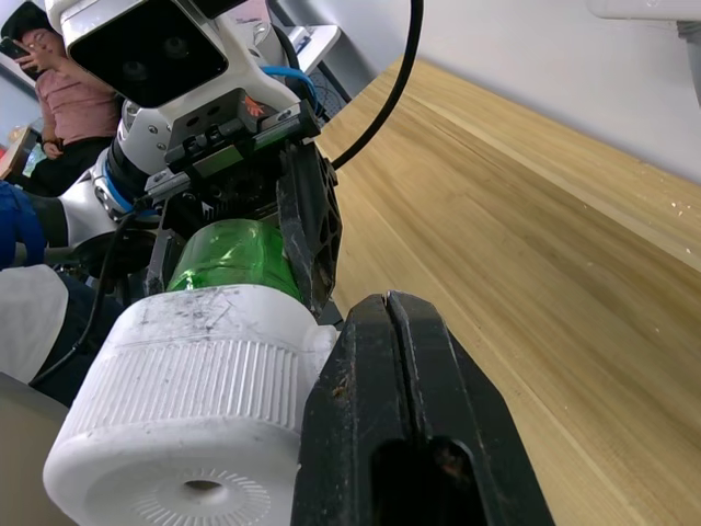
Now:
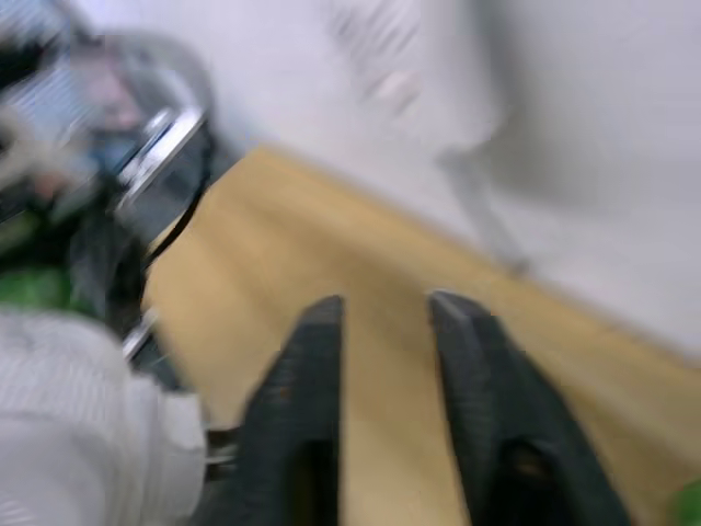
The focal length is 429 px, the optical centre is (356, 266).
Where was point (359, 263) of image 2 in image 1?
[512, 184]
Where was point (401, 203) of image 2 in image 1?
[568, 117]
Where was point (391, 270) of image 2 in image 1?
[550, 192]
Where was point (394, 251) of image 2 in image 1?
[555, 172]
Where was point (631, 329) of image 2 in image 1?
out of view
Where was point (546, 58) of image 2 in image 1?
out of view
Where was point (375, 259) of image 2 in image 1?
[530, 180]
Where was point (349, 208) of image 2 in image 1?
[503, 124]
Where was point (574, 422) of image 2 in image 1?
on the gripper
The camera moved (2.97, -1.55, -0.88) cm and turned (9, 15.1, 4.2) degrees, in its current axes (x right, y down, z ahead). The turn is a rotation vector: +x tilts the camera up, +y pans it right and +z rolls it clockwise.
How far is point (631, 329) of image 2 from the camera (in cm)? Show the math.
Same point in image 1: out of view, so can't triangulate
Depth: about 30.6 cm
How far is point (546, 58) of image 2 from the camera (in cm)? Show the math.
Same point in image 1: out of view, so can't triangulate
Depth: about 17.8 cm
